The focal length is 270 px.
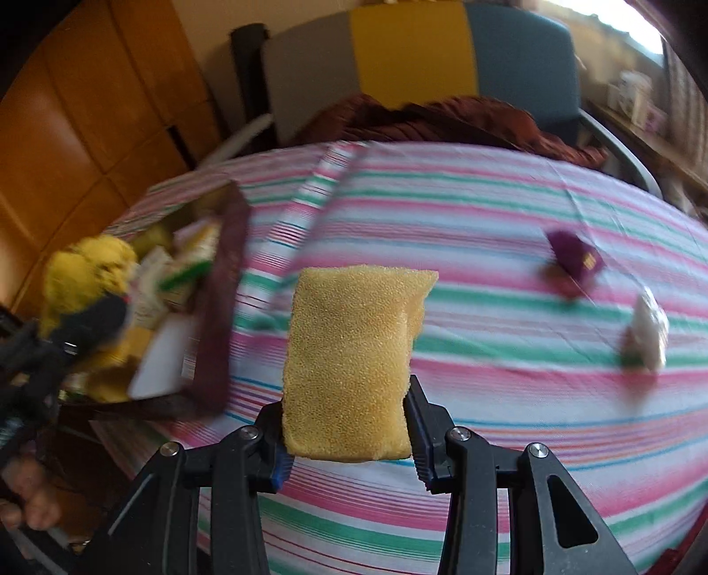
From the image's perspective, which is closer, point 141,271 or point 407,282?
point 407,282

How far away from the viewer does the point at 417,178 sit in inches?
11.78

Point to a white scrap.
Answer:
(648, 330)

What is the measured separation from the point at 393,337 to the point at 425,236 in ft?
0.589

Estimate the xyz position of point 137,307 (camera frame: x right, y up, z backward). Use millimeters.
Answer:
(-230, 3, -225)

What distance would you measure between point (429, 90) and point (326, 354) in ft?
3.003

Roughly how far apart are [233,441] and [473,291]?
7.51 inches

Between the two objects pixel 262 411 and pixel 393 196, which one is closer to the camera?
pixel 262 411

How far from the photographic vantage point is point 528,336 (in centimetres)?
16.9

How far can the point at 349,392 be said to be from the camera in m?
0.080

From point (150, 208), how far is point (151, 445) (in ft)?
2.079

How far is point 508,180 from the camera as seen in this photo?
27.3 centimetres

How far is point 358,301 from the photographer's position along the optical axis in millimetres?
95

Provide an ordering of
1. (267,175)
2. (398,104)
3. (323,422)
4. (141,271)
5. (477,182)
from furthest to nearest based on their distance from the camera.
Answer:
(398,104) → (267,175) → (477,182) → (141,271) → (323,422)

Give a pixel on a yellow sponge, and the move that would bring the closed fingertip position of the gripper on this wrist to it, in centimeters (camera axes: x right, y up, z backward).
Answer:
[354, 358], offset (-0.1, 2.1, 4.4)

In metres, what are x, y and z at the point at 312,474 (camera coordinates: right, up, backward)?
(-0.025, -0.102, -0.145)

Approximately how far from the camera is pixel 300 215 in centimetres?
30.4

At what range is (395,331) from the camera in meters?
0.088

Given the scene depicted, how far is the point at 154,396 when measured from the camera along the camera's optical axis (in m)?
0.141
